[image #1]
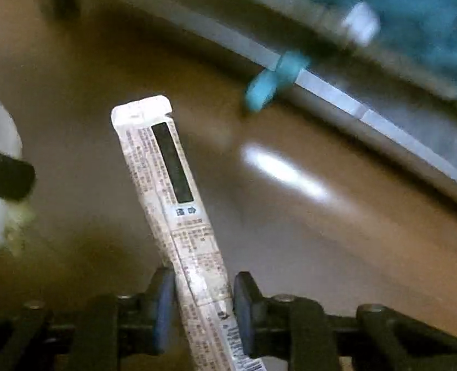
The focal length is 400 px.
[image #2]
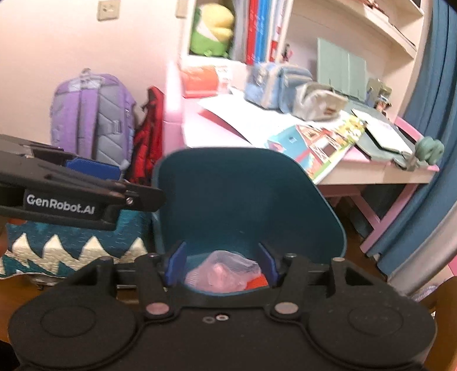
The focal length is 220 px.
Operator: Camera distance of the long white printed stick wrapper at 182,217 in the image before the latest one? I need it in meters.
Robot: ~0.145 meters.
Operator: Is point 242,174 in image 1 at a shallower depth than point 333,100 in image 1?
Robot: No.
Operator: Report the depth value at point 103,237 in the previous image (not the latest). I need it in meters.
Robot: ~0.373 meters.
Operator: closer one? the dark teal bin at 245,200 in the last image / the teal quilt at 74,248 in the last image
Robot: The dark teal bin.
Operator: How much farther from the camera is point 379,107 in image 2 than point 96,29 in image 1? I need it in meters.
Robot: 0.469 meters.
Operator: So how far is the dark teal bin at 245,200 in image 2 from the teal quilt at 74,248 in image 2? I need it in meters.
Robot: ~0.515 meters.
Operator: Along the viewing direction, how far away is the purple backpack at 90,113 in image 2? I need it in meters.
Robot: ~0.610 meters.
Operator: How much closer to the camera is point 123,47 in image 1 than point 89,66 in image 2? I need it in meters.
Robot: 0.203 meters.
